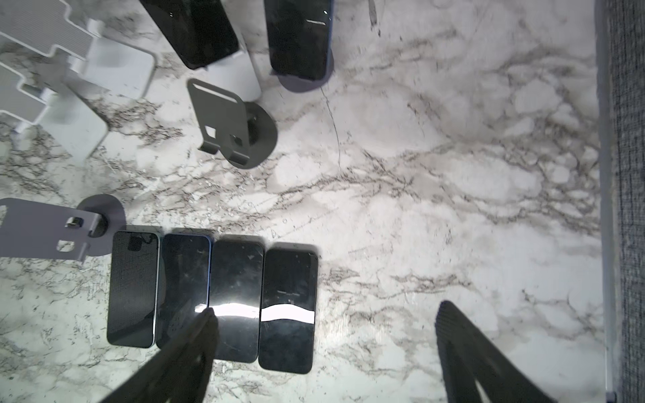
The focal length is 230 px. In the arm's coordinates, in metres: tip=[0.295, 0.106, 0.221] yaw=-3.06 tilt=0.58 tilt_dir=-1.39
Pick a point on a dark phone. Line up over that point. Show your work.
Dark phone: at (182, 294)
Spot straight below the gripper: (321, 250)
Gap right in the image: about -0.187 m
Gap up in the image: about -0.055 m
Image right, in the arm's axes = (cos(yaw), sin(yaw)) = (cos(-3.06), sin(-3.06)) = (-0.997, -0.082)
Image up, in the arm's axes = (-sin(yaw), cos(yaw)) = (0.082, -0.997)
Move = gap right * image right + gap up * image up = -0.187 * (-0.997, -0.082) + (-0.055) * (0.082, -0.997) = (0.182, 0.070) m
New position = tip + move = (0.295, 0.106) + (0.182, 0.070) = (0.477, 0.176) m
Length of the move = sqrt(0.182^2 + 0.070^2) = 0.195 m
Lined up already (within 0.02 m)? 0.195 >= 0.02, so no
